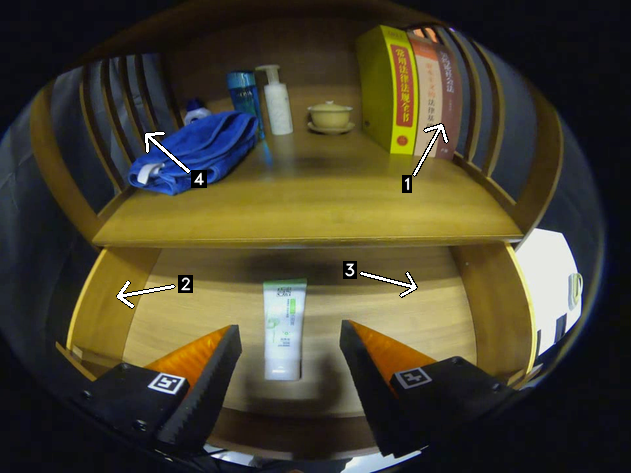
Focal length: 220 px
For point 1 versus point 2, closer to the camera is point 2.
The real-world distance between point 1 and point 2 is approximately 56.8 cm.
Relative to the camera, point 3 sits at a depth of 27.0 cm.
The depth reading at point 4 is 27.2 cm.
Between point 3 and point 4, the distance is 55.2 cm.
